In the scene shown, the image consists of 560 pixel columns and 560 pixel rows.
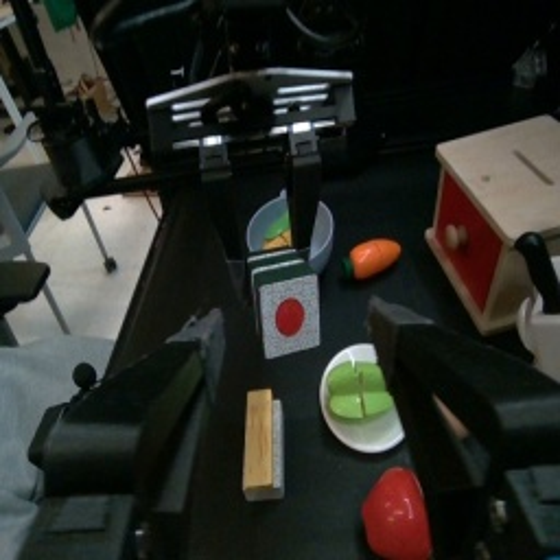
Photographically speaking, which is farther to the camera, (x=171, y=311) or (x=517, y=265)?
(x=171, y=311)

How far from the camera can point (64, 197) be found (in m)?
0.708

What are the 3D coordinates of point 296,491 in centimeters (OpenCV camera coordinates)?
(1.4, 15.7, 33.8)

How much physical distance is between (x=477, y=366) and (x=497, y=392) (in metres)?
0.011

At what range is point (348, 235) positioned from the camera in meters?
0.575

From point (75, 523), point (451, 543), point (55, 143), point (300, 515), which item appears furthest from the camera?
point (55, 143)

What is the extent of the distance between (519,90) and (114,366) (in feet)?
3.045

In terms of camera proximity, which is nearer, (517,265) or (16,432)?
(517,265)

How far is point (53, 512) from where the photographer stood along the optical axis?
0.069 m

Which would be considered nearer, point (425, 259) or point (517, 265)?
point (517, 265)

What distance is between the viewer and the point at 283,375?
1.389ft

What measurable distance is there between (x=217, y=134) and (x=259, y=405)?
21.9cm

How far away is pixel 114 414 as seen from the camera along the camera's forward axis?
7.7cm

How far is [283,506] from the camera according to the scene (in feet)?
1.086

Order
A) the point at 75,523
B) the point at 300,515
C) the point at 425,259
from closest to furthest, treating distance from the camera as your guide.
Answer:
the point at 75,523, the point at 300,515, the point at 425,259

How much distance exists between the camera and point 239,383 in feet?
1.389

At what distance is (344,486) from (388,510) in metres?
0.067

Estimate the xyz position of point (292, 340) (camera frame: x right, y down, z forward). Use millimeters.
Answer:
(6, 27, 197)

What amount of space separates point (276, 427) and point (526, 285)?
0.300 metres

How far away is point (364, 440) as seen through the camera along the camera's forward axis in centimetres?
34.8

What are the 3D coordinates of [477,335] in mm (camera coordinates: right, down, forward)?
(241, 53, 419)

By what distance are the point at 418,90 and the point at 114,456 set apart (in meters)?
0.882

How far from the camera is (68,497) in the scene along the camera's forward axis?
70mm
